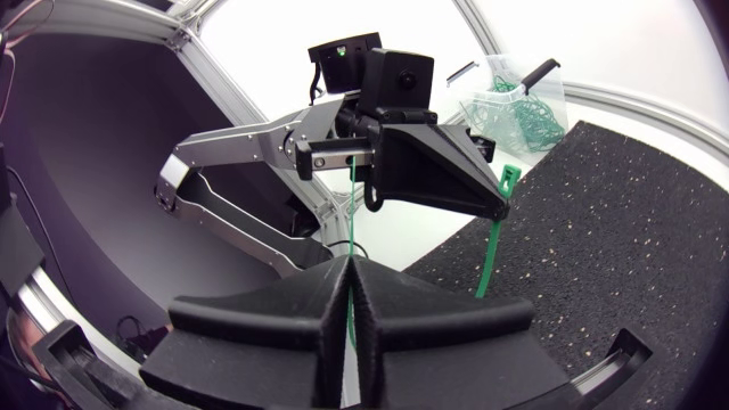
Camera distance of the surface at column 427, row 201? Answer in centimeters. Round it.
15 centimetres

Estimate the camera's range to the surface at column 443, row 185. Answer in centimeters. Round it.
14 centimetres

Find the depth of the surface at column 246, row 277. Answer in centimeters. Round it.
163 centimetres

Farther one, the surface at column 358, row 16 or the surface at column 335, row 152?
the surface at column 358, row 16

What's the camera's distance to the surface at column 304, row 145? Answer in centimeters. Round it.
16 centimetres

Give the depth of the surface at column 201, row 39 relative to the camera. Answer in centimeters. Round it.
56 centimetres

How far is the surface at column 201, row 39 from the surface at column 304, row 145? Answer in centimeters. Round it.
71 centimetres

